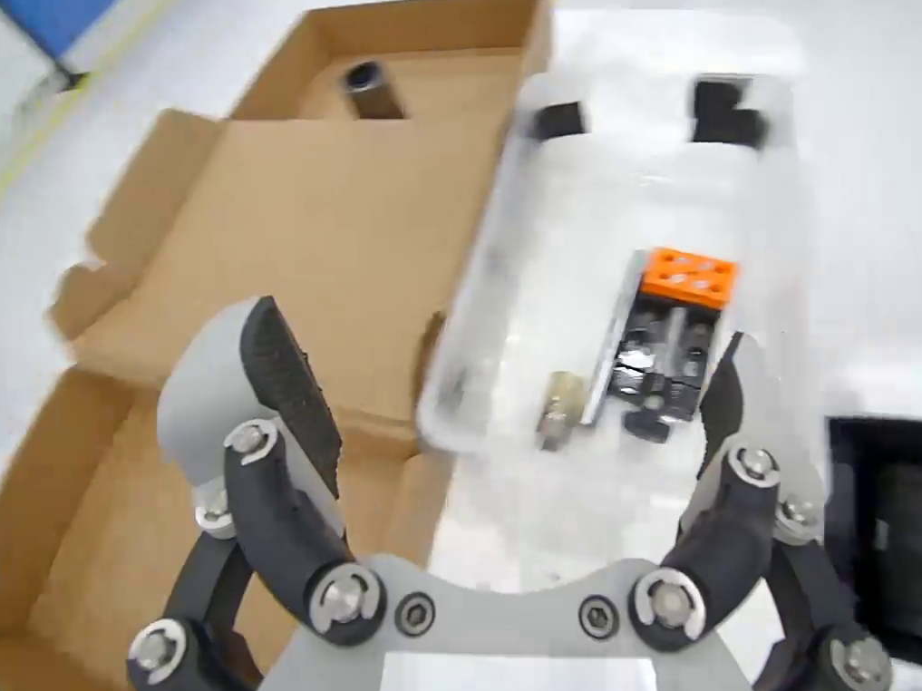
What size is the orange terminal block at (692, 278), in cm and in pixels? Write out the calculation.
True size ≈ 5.8 cm
Endpoints: (645, 267), (731, 288)
Size in the image = √((731 - 645)² + (288 - 267)²) = 89 px
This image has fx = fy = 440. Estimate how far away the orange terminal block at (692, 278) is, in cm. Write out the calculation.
Distance from the camera = focal length · true size / size in the image = 440 · 5.8 / 89 = 28.7 cm
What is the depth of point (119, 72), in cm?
214.6
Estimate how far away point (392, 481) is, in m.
0.312
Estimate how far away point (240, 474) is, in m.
0.074
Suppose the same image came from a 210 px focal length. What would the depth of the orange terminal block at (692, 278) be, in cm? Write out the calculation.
Distance from the camera = focal length · true size / size in the image = 210 · 5.8 / 89 = 13.7 cm
